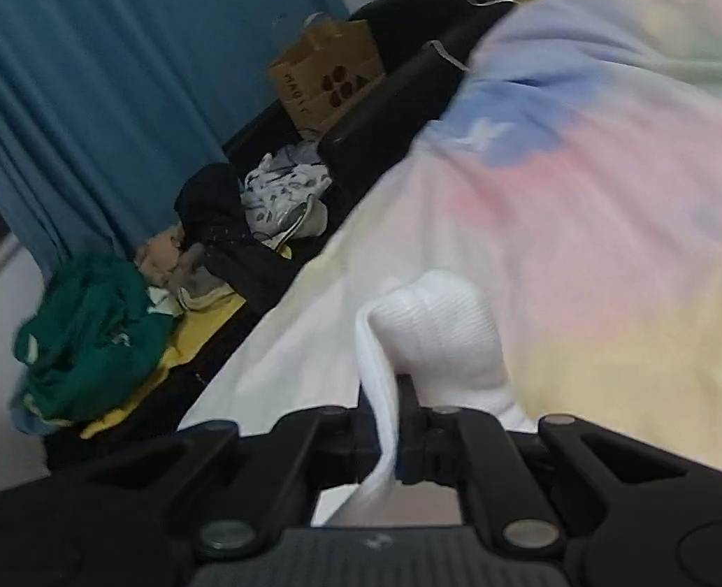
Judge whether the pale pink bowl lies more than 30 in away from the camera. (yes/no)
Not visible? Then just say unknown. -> unknown
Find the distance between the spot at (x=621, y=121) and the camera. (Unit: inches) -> Roughly 18.6 in
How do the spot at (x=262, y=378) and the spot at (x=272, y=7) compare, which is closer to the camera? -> The spot at (x=262, y=378)
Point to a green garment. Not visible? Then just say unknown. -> (x=93, y=332)
